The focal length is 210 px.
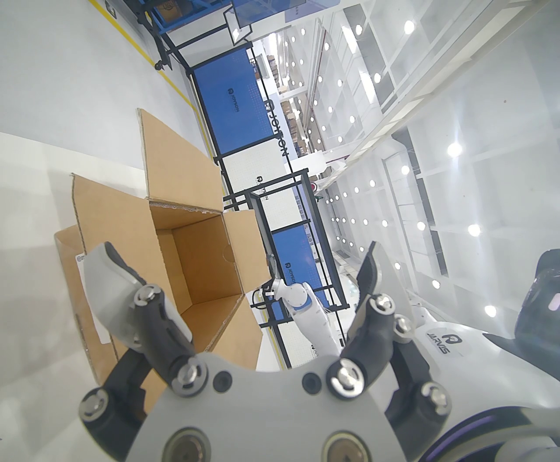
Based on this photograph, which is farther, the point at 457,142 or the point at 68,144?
the point at 457,142

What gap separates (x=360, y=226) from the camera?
6634 mm

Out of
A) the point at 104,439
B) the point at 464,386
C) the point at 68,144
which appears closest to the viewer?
the point at 104,439

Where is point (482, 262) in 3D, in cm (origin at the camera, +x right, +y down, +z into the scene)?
(416.5, 54.0, 380.4)

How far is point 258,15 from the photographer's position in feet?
6.605

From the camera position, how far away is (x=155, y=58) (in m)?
2.396

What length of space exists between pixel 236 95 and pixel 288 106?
3.007m

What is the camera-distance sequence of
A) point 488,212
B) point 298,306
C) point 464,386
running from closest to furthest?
point 464,386 → point 298,306 → point 488,212

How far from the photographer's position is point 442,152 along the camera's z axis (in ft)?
13.106

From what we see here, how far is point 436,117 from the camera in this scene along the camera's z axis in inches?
155.43

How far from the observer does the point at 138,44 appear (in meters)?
2.076

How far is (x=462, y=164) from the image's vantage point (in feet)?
12.276

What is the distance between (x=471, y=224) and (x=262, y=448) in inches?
216.07

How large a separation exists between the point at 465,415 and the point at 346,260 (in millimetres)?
6538

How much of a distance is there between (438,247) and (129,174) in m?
6.041

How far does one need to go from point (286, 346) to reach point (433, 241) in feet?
13.674

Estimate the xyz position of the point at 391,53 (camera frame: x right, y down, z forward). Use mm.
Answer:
(2452, -3583, 3861)

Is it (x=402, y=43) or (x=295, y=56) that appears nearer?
(x=402, y=43)

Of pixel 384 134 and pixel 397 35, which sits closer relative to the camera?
pixel 397 35

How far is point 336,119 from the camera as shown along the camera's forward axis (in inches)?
228.49

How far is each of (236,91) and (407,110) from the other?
3497 mm

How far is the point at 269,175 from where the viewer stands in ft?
10.616

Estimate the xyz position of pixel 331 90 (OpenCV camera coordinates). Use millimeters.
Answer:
(1707, -3847, 5455)
